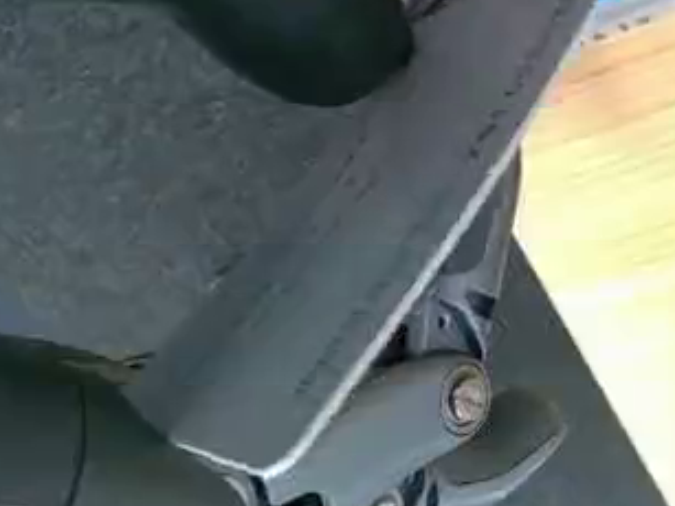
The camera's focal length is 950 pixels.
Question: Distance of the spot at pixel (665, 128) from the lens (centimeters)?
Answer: Maybe 21.5 centimeters.

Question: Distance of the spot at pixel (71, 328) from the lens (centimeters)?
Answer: Maybe 173.2 centimeters.

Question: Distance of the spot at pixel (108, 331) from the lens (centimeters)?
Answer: Maybe 172.7 centimeters.

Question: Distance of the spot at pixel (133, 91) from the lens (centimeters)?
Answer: Maybe 127.0 centimeters.

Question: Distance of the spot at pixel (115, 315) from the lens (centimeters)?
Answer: Maybe 169.3 centimeters.

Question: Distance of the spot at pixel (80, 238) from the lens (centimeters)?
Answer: Maybe 152.9 centimeters.

